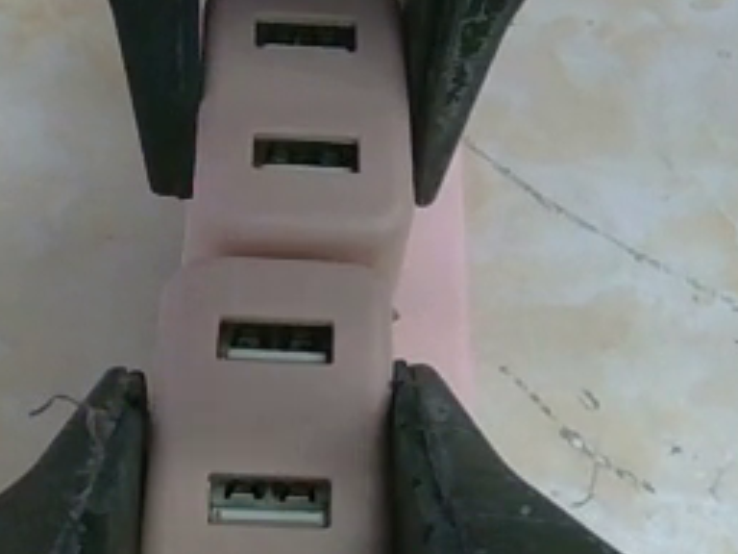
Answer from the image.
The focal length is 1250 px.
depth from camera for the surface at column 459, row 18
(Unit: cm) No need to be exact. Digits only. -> 14
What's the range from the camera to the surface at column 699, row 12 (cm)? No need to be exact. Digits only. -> 27
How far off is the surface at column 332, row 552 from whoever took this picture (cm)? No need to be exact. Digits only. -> 12
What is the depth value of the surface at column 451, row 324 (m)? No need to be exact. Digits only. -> 0.20
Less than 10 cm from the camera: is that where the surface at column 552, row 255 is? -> no
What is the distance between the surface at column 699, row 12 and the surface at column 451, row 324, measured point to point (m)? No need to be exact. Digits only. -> 0.11
